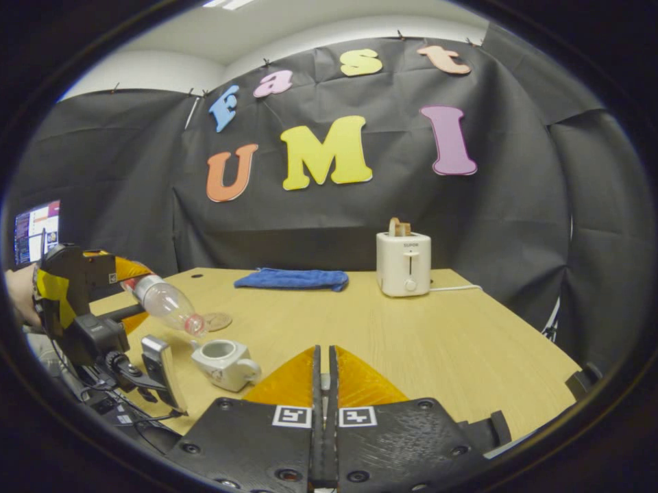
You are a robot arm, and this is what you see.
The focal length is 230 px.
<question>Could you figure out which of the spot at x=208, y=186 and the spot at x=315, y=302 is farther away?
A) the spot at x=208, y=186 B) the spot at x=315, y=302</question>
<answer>A) the spot at x=208, y=186</answer>
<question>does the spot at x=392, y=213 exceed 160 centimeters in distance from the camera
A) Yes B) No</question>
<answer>B) No</answer>
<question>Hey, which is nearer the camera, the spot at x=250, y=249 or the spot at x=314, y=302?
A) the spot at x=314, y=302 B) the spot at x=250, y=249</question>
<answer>A) the spot at x=314, y=302</answer>
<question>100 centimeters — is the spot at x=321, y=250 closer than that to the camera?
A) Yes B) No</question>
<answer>A) Yes</answer>
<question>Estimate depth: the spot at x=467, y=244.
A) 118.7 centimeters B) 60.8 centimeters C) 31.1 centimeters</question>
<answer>B) 60.8 centimeters</answer>
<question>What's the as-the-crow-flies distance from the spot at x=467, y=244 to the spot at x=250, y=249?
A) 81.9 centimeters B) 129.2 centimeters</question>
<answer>A) 81.9 centimeters</answer>
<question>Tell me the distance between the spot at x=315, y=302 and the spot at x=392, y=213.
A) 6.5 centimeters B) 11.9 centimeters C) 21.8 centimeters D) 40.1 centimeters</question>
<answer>D) 40.1 centimeters</answer>
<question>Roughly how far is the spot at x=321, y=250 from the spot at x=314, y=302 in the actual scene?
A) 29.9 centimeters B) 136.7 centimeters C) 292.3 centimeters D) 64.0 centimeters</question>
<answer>A) 29.9 centimeters</answer>
